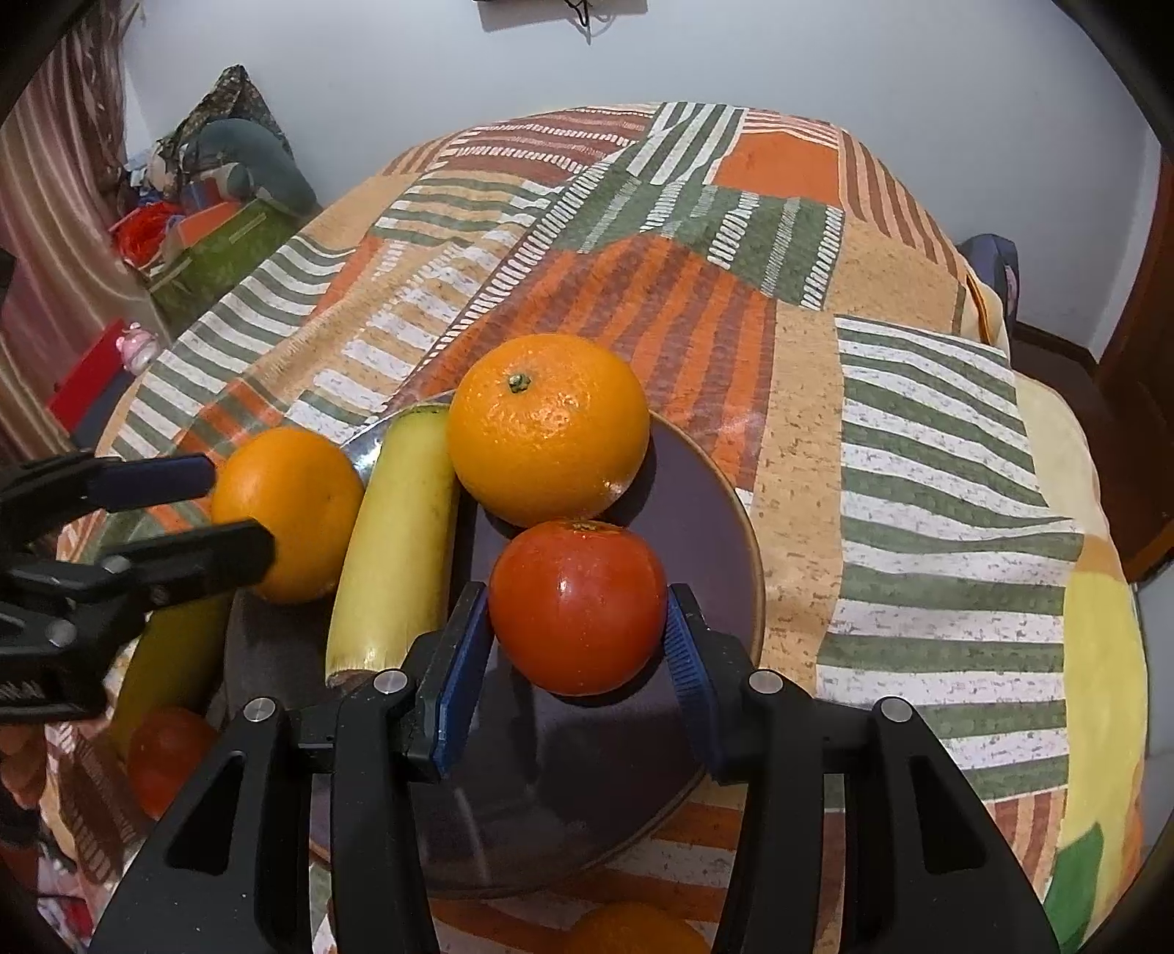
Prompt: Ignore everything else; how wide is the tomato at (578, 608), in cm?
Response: I'd estimate 4.2cm.

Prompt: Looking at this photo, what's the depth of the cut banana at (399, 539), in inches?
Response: Roughly 5.1in from the viewpoint.

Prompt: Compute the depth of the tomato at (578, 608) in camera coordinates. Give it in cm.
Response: Estimated at 9.4cm.

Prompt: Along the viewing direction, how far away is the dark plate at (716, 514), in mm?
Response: 138mm.

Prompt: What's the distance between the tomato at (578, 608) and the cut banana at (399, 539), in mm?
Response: Straight line: 65mm.

